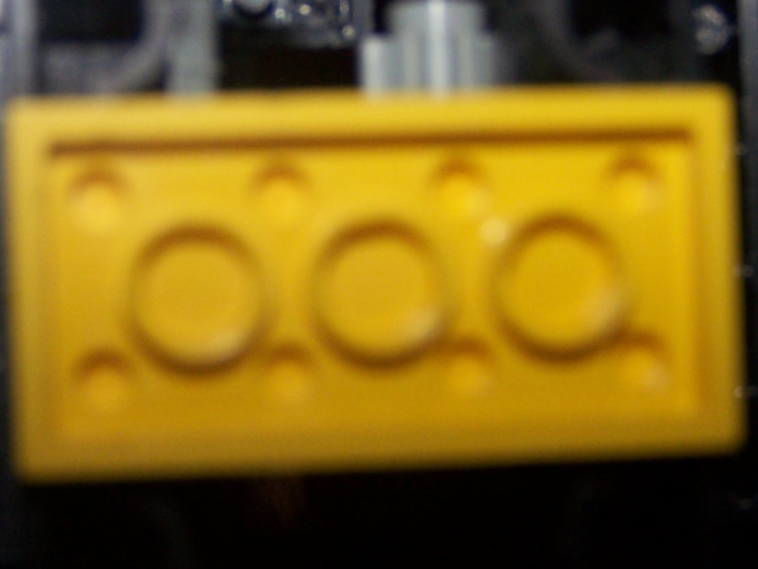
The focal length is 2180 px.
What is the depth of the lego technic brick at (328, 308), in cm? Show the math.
Edge pixels: (9, 290), (740, 264)
True size: about 3.3 cm
Size in pixels = sqrt((740 - 9)^2 + (290 - 264)^2) = 731 px
Depth = focal length * true size / size in pixels = 2180 * 3.3 / 731 = 9.8 cm
